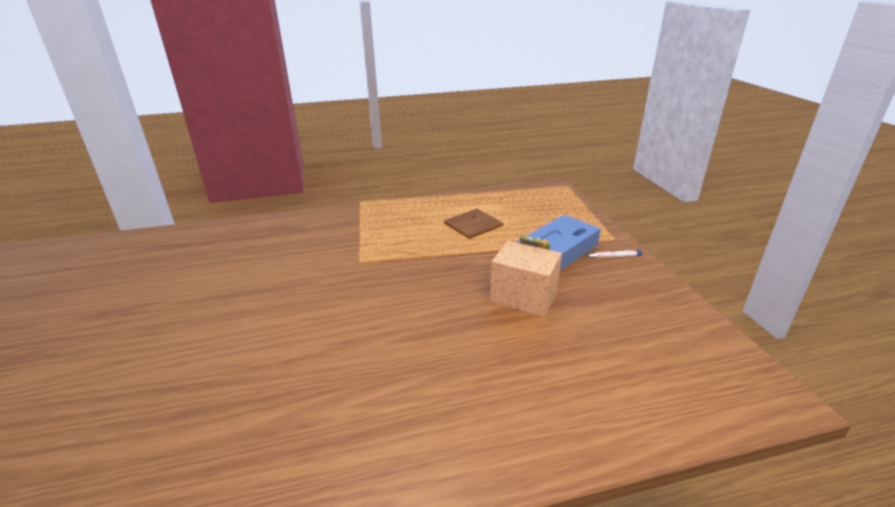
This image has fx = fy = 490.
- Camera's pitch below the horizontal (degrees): 32 degrees
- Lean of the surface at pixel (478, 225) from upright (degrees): 89 degrees
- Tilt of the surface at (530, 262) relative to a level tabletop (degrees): 0 degrees
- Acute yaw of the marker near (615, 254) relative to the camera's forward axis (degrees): 86 degrees
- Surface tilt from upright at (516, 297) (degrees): 0 degrees
